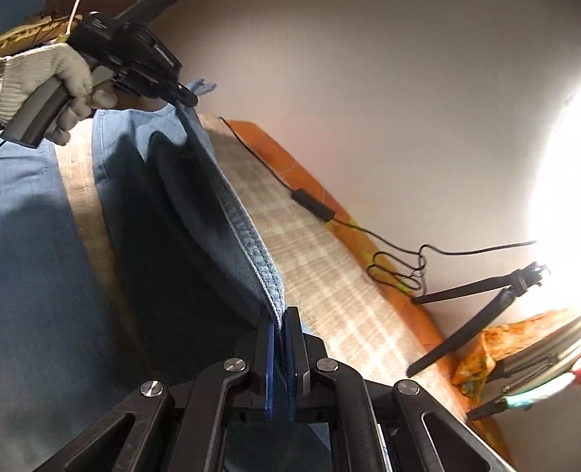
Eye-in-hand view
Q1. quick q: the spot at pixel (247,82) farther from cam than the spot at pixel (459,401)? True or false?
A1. True.

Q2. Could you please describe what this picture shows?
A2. A piece of clothing or cloth is held up between a black gripper in the foreground and another gripper held by a gloved hand, above a table with a cable and a small stand on it.

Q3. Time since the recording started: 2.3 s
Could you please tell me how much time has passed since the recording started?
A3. 2.3 seconds have passed since the recording started.

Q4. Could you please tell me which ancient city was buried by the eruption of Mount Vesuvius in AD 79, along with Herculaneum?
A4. Pompeii

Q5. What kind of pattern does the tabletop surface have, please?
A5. A light wood-grain pattern

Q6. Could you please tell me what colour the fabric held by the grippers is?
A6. The fabric is blue.

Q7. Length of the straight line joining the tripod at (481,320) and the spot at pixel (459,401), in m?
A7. It comes to 0.132 m.

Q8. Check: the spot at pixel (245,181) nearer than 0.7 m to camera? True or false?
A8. True.

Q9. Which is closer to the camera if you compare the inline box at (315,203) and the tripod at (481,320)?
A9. The tripod is nearer the lens.

